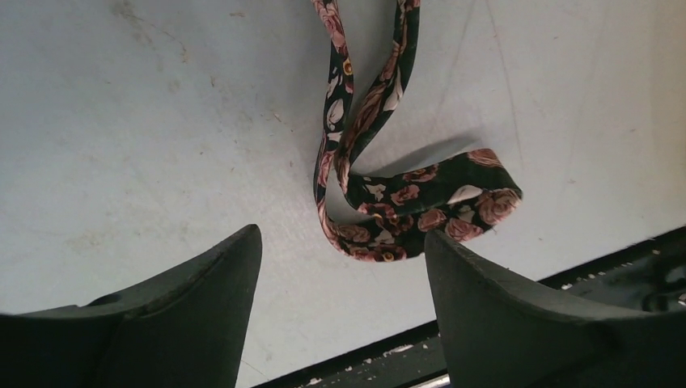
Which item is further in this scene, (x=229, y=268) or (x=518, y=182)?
(x=518, y=182)

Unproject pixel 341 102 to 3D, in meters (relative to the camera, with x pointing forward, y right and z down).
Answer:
(0.161, -0.002, -0.043)

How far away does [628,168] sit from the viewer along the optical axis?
227 millimetres

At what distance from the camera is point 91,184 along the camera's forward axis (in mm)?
208

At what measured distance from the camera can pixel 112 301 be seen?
7.2 cm

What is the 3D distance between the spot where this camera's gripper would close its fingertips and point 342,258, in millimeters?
95

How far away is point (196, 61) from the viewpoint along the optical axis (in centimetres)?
18.5

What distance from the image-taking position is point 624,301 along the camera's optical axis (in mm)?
270

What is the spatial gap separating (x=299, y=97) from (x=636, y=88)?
200 millimetres

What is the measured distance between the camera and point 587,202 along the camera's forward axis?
0.773 ft

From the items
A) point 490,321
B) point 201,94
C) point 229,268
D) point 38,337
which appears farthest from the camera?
point 201,94

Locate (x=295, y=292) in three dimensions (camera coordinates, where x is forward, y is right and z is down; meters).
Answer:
(0.250, -0.036, 0.070)

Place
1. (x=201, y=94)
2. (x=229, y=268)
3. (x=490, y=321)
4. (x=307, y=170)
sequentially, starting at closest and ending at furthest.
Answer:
(x=490, y=321) → (x=229, y=268) → (x=201, y=94) → (x=307, y=170)

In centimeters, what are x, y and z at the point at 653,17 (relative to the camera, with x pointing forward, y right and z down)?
(19.1, 17.0, -9.8)

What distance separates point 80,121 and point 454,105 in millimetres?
213

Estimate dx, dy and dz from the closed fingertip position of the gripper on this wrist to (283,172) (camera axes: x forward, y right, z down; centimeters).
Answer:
(6.4, -3.5, -3.1)

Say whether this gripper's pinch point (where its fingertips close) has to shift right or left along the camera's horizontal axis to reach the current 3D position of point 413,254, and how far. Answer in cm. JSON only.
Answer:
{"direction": "right", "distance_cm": 4.3}

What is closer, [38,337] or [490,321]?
[38,337]

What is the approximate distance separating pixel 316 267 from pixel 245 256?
120 millimetres

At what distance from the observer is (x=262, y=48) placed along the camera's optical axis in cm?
18.4

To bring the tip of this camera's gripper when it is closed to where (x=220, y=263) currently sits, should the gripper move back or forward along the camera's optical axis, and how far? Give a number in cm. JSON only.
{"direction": "back", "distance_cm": 4.7}

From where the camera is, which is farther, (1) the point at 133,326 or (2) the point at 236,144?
(2) the point at 236,144

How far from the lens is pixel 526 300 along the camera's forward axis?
0.073 meters

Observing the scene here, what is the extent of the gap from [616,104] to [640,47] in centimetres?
3.2

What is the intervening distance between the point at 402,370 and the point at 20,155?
11.88 inches

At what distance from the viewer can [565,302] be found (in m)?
0.072

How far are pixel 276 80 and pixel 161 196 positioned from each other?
0.102 metres
